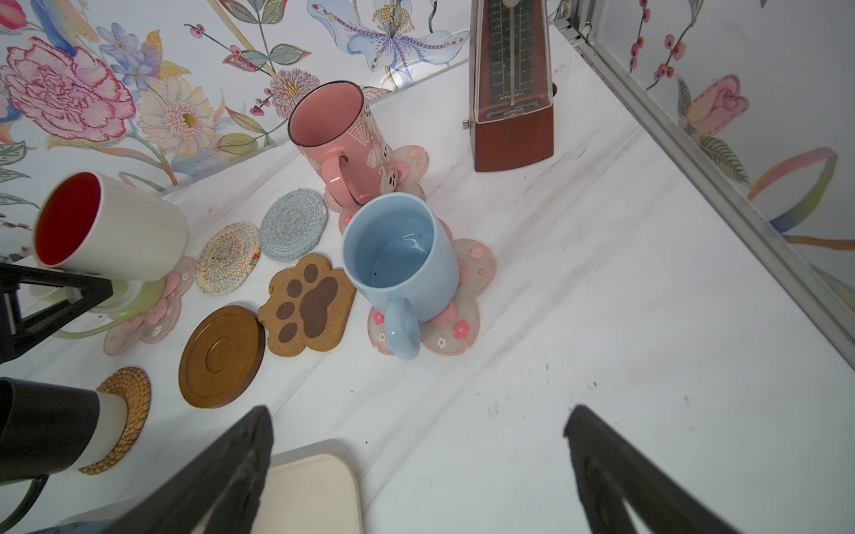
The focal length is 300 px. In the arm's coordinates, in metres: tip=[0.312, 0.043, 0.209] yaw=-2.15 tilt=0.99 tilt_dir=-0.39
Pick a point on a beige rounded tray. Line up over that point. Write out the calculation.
Beige rounded tray: pixel (314, 490)
Going straight down, the gripper lands at: (474, 423)
Offset right in the picture ≈ -0.148 m
Offset up in the picture ≈ -0.050 m
Picture right, in the arm's axes = (cos(yaw), sin(yaw)) = (cos(-2.15), sin(-2.15)) = (-0.547, -0.837)
Picture up, in the arm's axes = (-sin(yaw), cos(yaw)) = (0.837, -0.547)
Move = offset right * picture right + offset up * picture up = -0.148 * (-0.547, -0.837) + (-0.050) * (0.837, -0.547) = (0.039, 0.151) m
New position = tip + move = (0.312, 0.043) + (0.039, 0.151) = (0.351, 0.194) m
Length of the move = sqrt(0.039^2 + 0.151^2) = 0.156 m
Lined up before moving (within 0.02 m)? 0.156 >= 0.02, so no
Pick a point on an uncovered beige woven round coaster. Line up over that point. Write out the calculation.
Uncovered beige woven round coaster: pixel (227, 264)
Going straight down, the gripper lands at: (474, 423)
Offset right in the picture ≈ -0.320 m
Offset up in the picture ≈ 0.183 m
Picture right, in the arm's axes = (cos(yaw), sin(yaw)) = (cos(-2.15), sin(-2.15)) = (-0.547, -0.837)
Picture up, in the arm's axes = (-sin(yaw), cos(yaw)) = (0.837, -0.547)
Move = offset right * picture right + offset up * picture up = -0.320 * (-0.547, -0.837) + 0.183 * (0.837, -0.547) = (0.328, 0.168) m
New position = tip + move = (0.312, 0.043) + (0.328, 0.168) = (0.640, 0.211) m
Length of the move = sqrt(0.328^2 + 0.168^2) = 0.369 m
Lined up before moving (within 0.02 m)? 0.369 >= 0.02, so no
